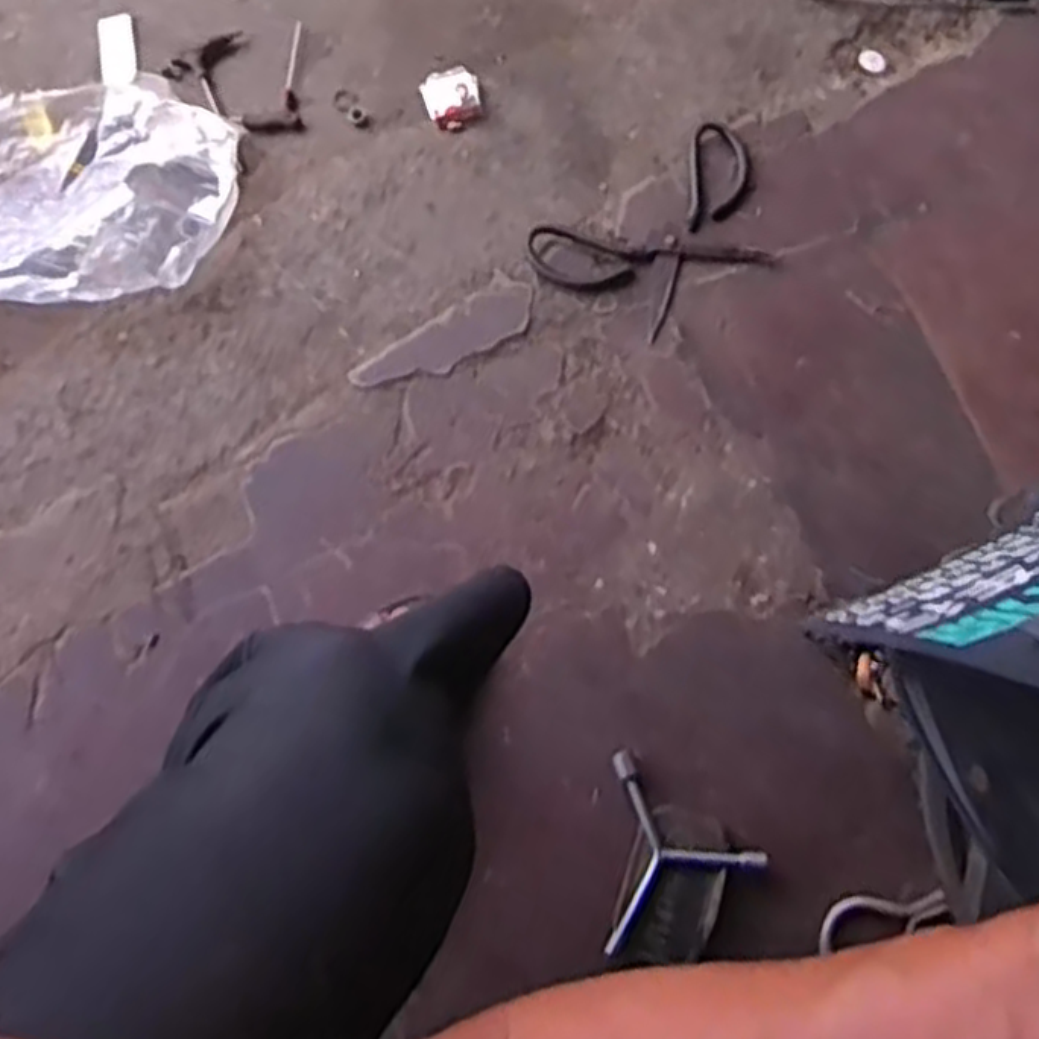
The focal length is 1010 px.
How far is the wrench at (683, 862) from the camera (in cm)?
72.8
